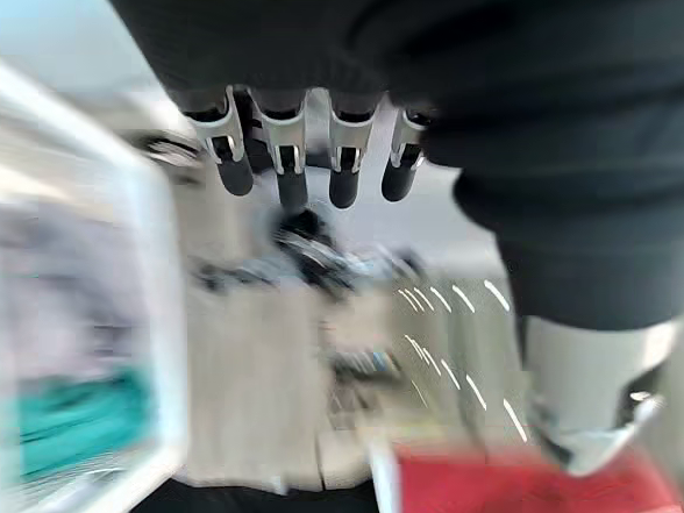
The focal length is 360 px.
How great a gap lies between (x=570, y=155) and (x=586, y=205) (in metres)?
0.012

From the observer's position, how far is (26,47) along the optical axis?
264 millimetres

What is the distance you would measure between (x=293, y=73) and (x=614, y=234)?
0.068m

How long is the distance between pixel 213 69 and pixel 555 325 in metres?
0.101

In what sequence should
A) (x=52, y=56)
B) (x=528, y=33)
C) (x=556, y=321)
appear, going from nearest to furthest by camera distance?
(x=528, y=33)
(x=556, y=321)
(x=52, y=56)

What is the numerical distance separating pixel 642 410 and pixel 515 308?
0.053 metres

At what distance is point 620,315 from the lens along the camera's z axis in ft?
0.278

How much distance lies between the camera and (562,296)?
88 mm

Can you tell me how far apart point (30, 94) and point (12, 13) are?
9.1 centimetres

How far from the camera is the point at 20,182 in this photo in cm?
21.9

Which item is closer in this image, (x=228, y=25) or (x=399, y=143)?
(x=228, y=25)

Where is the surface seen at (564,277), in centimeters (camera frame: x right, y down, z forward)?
(5.2, 0.5, 8.4)

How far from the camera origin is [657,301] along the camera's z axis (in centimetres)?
8.0

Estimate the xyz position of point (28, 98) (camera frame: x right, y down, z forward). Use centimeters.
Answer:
(-16.8, -8.4, 20.1)

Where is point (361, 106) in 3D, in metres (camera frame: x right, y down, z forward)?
(0.007, -0.054, 0.135)

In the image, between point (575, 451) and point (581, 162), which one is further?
point (575, 451)

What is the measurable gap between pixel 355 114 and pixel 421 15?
93 mm

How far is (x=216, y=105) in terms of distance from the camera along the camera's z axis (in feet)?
0.389

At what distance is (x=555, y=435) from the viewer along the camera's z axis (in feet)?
0.406

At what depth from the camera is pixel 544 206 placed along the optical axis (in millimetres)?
73

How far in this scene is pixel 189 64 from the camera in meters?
0.075

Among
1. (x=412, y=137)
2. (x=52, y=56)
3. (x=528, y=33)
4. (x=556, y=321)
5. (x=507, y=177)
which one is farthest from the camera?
(x=52, y=56)

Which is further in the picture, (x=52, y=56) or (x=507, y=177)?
(x=52, y=56)
